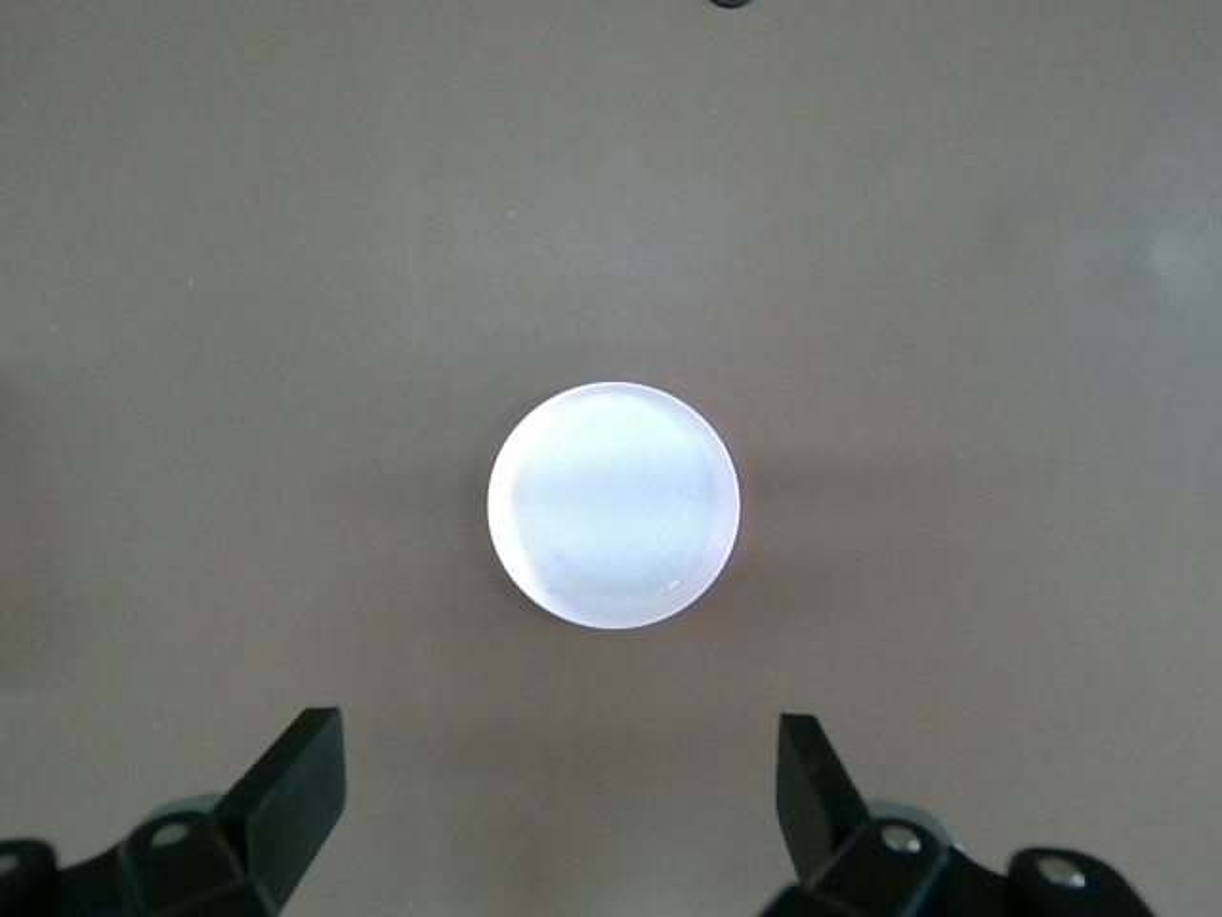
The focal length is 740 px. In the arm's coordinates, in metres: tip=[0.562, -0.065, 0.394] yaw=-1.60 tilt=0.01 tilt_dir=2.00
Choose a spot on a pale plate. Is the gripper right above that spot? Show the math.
Pale plate: at (611, 501)
Where the gripper would land: (599, 479)
Error right in the image ≈ 0.008 m
Error up in the image ≈ -0.017 m
Image right, in the arm's axes = (cos(yaw), sin(yaw)) = (cos(-1.60), sin(-1.60)) = (-0.029, -1.000)
Image up, in the arm's axes = (-sin(yaw), cos(yaw)) = (1.000, -0.029)
Move = error right · image right + error up · image up = 0.008 · (-0.029, -1.000) + (-0.017) · (1.000, -0.029) = (-0.017, -0.008) m
New position = tip + move = (0.562, -0.065) + (-0.017, -0.008) = (0.545, -0.073) m
Distance to move = √((-0.017)² + (-0.008)²) = 0.019 m
Lined up (within 0.02 m)? 0.019 < 0.02, so yes
